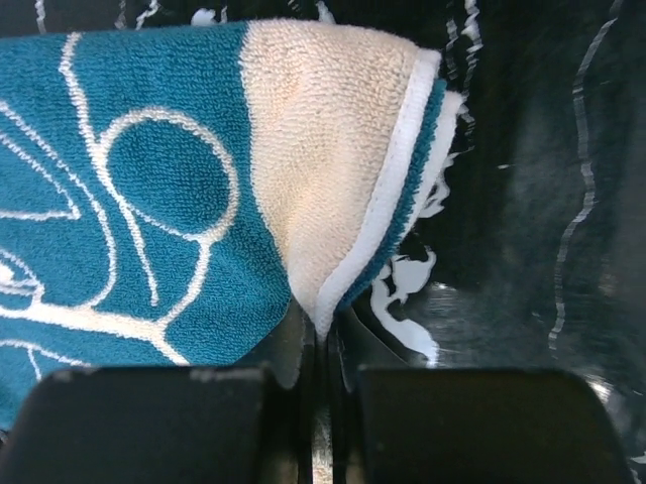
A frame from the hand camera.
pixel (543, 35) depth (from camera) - 10.7cm
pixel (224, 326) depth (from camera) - 14.9cm
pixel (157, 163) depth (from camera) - 12.4cm
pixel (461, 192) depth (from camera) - 12.9cm
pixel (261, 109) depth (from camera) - 11.0cm
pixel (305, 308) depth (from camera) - 11.7cm
